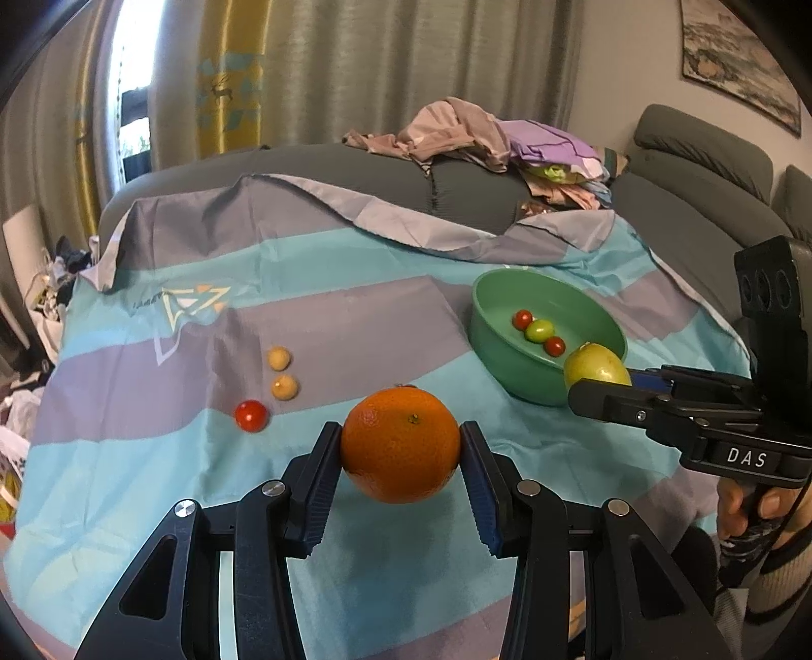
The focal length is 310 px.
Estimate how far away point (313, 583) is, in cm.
16.7
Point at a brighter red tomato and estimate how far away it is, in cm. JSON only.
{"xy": [249, 416], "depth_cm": 25.8}
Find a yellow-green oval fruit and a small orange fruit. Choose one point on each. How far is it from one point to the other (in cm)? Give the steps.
Yellow-green oval fruit: pixel (593, 360), depth ≈ 13.6 cm
Small orange fruit: pixel (399, 436), depth ≈ 9.8 cm
Offset in the image plane ≈ 9.8 cm
Depth offset = 13.6 − 9.8 = 3.8 cm
Total distance = √(offset in the image plane² + depth offset²) = √(9.8² + 3.8²) = 10.5 cm
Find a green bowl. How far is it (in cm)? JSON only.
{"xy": [520, 363], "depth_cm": 28.7}
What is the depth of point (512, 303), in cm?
43.0
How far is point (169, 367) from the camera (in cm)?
30.6
